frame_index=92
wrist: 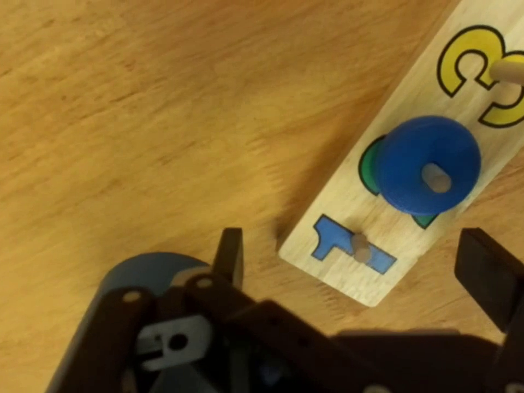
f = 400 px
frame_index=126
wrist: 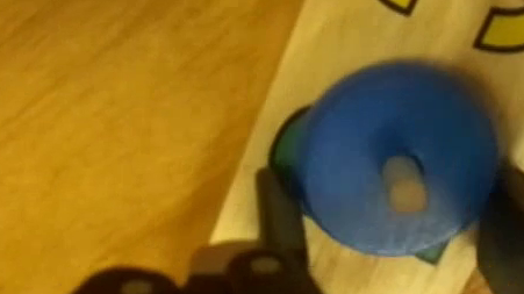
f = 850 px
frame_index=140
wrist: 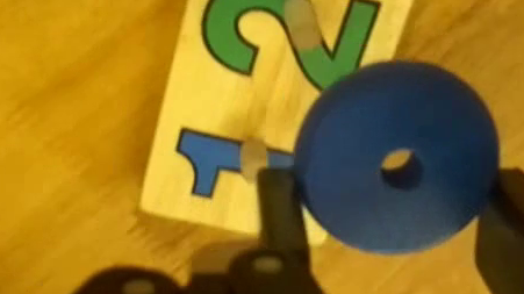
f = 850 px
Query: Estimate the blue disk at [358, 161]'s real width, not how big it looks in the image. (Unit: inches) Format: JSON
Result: {"estimate_in": 1.6}
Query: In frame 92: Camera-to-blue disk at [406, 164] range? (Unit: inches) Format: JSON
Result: {"estimate_in": 5.6}
